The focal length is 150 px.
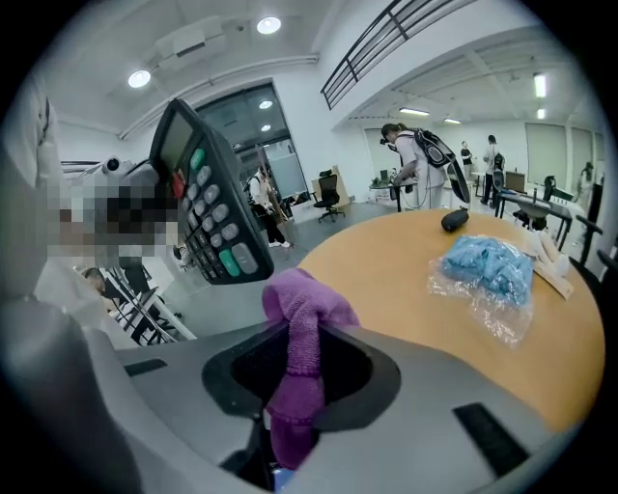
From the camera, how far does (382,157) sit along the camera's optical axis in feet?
13.920

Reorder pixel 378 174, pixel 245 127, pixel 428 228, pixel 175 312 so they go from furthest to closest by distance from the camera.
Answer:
pixel 378 174 → pixel 245 127 → pixel 175 312 → pixel 428 228

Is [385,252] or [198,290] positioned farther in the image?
[198,290]

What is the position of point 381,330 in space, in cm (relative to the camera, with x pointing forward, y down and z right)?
(24.0, 15.7, 14.8)

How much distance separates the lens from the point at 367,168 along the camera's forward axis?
4.266 meters

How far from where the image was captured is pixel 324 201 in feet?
10.904

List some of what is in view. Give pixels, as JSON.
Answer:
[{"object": "purple cloth", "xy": [298, 318]}, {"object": "calculator", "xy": [207, 207]}]

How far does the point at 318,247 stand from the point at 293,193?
13.555ft

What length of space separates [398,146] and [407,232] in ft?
4.099

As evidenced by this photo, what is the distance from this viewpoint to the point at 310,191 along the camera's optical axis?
13.893 feet

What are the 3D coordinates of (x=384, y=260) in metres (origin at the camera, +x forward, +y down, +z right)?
(0.416, 0.036, 0.245)

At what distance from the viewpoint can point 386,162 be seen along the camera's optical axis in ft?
14.224

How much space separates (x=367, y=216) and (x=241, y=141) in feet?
13.158

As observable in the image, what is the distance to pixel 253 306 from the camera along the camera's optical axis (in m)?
1.559

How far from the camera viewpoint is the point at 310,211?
13.139 feet

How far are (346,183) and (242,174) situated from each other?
3179 mm

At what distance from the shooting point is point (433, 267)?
0.305 m

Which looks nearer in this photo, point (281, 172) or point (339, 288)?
point (339, 288)
